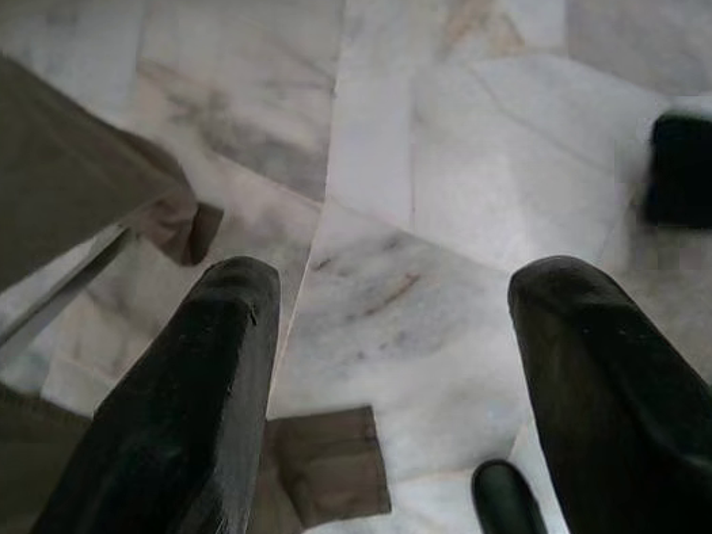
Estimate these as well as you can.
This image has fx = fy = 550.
Query: Estimate the camera's range to point (498,179).
Result: 72.1 cm
Query: Which is closer: point (277,491), point (186,132)?
Result: point (277,491)
Query: I'd like the distance from the camera to point (354,372).
Result: 69.9 cm
